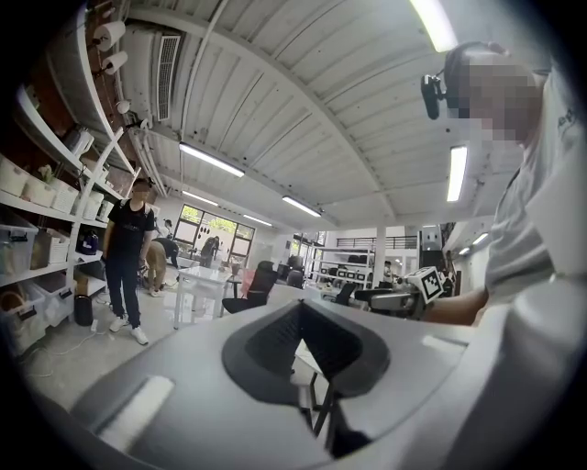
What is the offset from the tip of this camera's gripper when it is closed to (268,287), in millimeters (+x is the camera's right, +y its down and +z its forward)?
(-434, 782, 1839)

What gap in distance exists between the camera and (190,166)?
9.196 feet

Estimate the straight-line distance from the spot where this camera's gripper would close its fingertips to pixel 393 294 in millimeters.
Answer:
252

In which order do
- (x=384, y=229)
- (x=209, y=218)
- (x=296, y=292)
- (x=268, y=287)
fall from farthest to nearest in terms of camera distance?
(x=209, y=218) → (x=384, y=229) → (x=268, y=287) → (x=296, y=292)

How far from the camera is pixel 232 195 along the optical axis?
4181 millimetres

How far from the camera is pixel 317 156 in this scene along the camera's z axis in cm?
210.3

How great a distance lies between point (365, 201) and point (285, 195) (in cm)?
191.3

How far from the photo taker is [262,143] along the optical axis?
6.560 ft

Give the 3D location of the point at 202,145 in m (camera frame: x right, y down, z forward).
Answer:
(-1.784, -1.633, 2.045)

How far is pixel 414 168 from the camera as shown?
1.713m

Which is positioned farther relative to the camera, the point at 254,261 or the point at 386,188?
the point at 254,261

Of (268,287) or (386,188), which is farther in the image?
(386,188)

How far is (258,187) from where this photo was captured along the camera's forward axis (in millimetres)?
3463

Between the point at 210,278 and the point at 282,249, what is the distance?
4151 mm

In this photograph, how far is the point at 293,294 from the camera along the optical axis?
5.059ft

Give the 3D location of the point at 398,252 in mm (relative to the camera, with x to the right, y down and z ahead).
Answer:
(5840, 1208, 6834)

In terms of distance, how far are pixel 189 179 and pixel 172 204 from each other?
1.754 m

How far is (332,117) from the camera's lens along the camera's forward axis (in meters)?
1.292

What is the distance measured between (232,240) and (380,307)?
5.453 metres

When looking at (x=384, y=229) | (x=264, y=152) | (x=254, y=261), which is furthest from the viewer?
(x=254, y=261)

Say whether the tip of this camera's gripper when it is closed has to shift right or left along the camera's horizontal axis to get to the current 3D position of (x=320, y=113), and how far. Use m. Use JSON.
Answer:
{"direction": "right", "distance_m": 0.244}

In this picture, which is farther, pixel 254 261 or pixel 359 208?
pixel 254 261

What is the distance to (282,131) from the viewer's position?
1735 millimetres

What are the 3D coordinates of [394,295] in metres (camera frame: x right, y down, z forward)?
(0.204, 0.132, 0.236)

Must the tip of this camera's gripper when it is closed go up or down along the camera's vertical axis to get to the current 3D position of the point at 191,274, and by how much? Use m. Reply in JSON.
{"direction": "down", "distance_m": 0.462}

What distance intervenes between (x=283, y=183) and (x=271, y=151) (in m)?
0.980

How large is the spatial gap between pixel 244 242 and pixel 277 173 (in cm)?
341.6
